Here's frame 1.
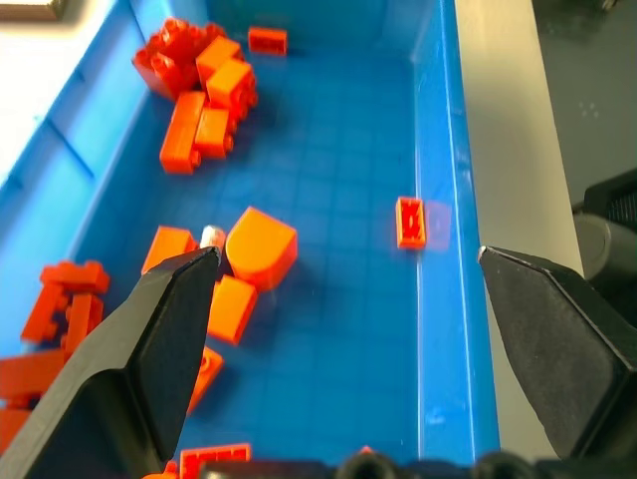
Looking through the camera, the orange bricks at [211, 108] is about 25.5 cm away.
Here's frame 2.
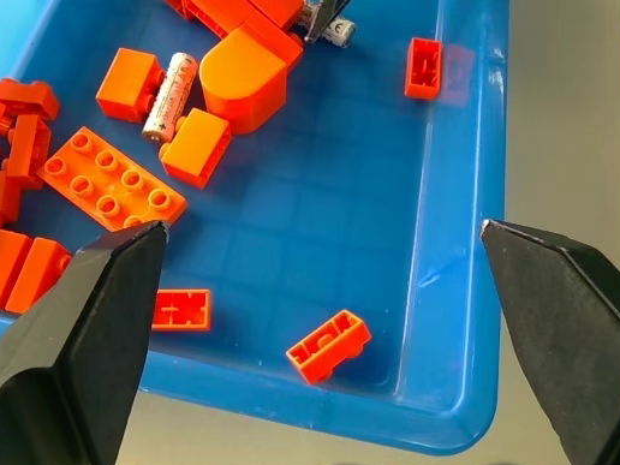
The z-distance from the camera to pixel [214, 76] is 18.9 cm.
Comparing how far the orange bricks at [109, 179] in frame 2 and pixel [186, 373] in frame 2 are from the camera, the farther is the orange bricks at [109, 179] in frame 2.
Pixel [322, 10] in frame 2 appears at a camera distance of 19.7 cm.
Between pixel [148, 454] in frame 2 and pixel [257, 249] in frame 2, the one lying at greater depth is pixel [257, 249] in frame 2.
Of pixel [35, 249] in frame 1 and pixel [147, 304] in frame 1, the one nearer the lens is pixel [147, 304] in frame 1.
